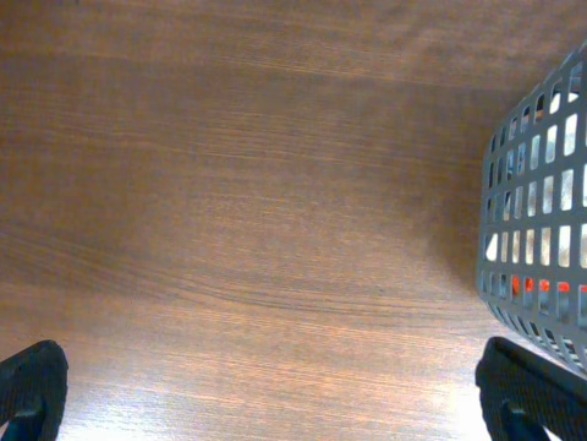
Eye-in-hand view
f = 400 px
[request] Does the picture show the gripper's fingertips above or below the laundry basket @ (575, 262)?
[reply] Below.
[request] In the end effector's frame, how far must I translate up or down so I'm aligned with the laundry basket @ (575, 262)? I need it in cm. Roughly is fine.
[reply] Down 4 centimeters.
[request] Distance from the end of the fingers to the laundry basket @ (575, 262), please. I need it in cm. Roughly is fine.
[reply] Approx. 20 centimeters.
